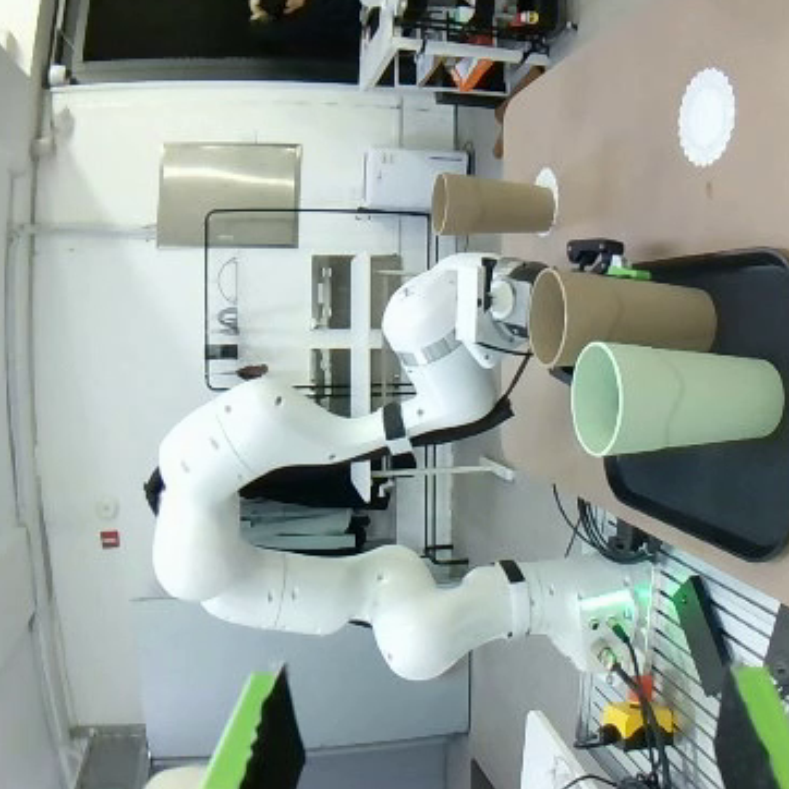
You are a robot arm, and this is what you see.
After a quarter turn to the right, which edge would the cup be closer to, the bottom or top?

bottom

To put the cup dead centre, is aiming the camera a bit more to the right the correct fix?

yes

